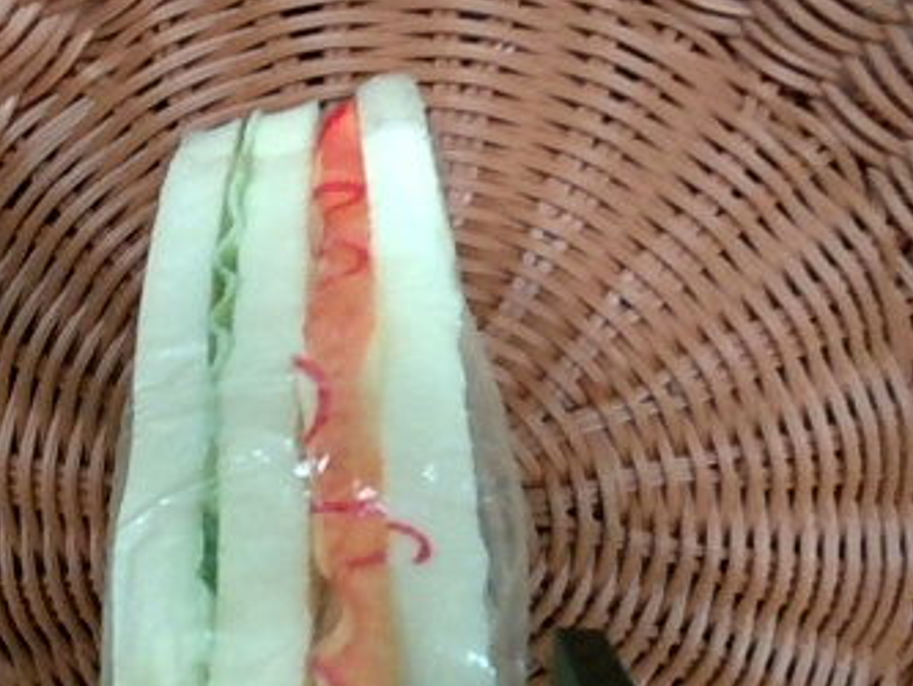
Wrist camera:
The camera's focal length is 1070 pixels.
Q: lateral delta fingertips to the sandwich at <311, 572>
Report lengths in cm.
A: 1.0 centimeters to the right
